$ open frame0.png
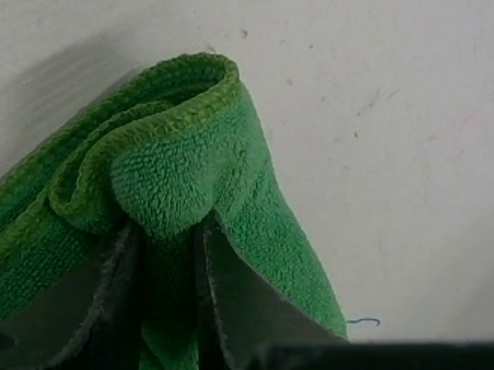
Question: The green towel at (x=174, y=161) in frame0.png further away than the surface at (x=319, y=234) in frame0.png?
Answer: no

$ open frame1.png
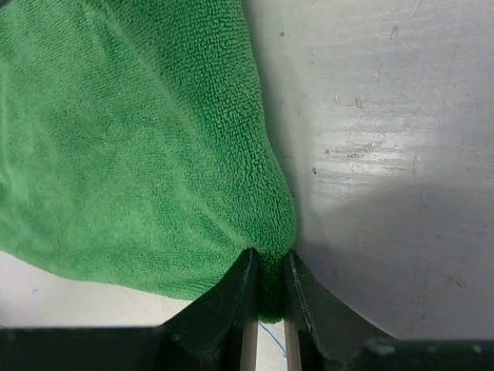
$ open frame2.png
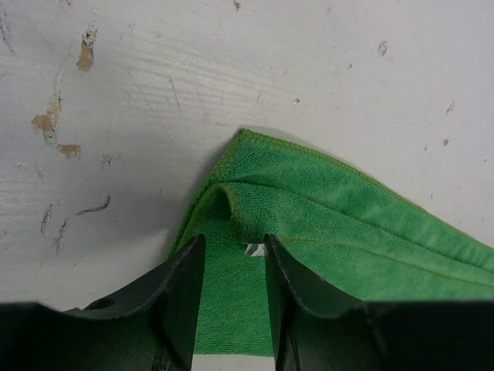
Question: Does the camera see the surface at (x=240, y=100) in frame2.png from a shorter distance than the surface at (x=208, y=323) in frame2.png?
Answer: yes

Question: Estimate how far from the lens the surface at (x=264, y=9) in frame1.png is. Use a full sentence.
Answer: The distance between the lens and the surface at (x=264, y=9) in frame1.png is 127 millimetres.

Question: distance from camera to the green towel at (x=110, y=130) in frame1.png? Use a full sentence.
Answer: The camera sees the green towel at (x=110, y=130) in frame1.png at a depth of 183 millimetres.

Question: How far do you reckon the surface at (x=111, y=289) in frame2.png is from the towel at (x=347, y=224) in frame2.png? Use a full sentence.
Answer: From the surface at (x=111, y=289) in frame2.png to the towel at (x=347, y=224) in frame2.png it is 154 millimetres.

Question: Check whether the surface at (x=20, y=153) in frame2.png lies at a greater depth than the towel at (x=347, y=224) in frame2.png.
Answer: no

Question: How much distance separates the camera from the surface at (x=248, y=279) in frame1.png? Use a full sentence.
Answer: From the lens, the surface at (x=248, y=279) in frame1.png is about 112 millimetres away.

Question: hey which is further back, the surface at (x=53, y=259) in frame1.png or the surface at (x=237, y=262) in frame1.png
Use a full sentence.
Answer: Between the surface at (x=53, y=259) in frame1.png and the surface at (x=237, y=262) in frame1.png, the more distant from the lens is the surface at (x=53, y=259) in frame1.png.

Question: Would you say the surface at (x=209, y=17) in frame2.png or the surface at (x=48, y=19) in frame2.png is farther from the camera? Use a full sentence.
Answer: Of the surface at (x=209, y=17) in frame2.png and the surface at (x=48, y=19) in frame2.png, the one with the larger depth is the surface at (x=209, y=17) in frame2.png.

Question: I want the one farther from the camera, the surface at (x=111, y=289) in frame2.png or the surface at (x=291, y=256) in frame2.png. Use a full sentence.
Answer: Checking the surface at (x=111, y=289) in frame2.png against the surface at (x=291, y=256) in frame2.png, the farther from the camera turns out to be the surface at (x=111, y=289) in frame2.png.

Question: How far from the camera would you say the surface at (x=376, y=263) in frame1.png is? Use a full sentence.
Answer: From the lens, the surface at (x=376, y=263) in frame1.png is about 126 millimetres away.

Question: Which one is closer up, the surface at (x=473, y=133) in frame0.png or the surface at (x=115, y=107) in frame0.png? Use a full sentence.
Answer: In the depth comparison of the surface at (x=473, y=133) in frame0.png and the surface at (x=115, y=107) in frame0.png, the closer one is the surface at (x=115, y=107) in frame0.png.

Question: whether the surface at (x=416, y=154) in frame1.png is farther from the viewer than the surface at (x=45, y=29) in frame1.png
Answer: no

